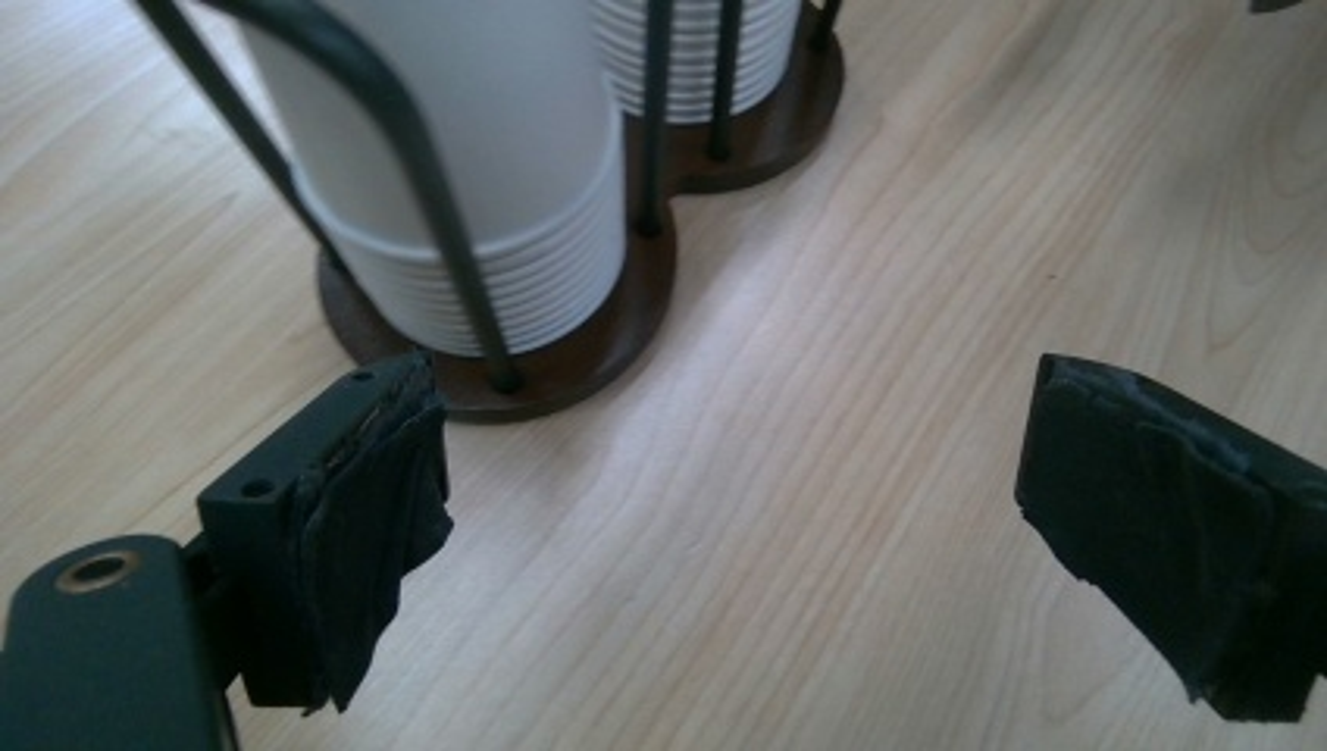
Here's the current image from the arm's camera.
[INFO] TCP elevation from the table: 0.076 metres
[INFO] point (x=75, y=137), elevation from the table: 0.000 metres
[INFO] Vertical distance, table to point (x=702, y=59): 0.038 metres
